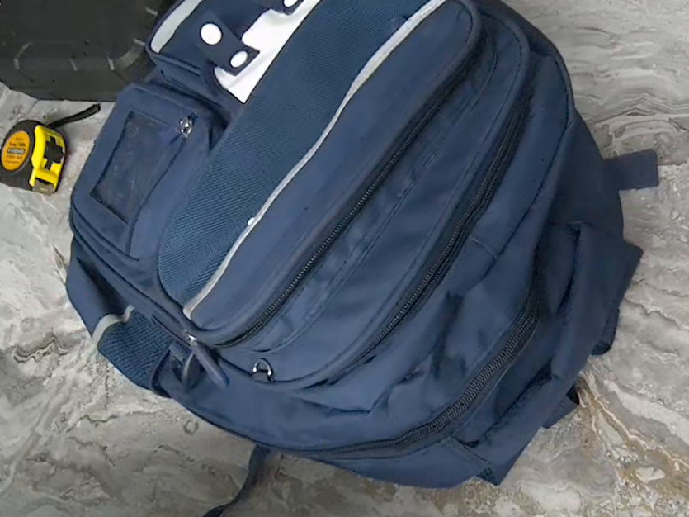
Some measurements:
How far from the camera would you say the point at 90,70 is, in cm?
61cm.
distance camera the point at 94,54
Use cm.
61cm.
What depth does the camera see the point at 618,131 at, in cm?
39cm.
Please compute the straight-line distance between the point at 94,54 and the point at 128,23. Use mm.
44mm.
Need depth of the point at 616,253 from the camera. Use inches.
13in.
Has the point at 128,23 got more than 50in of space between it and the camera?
No.
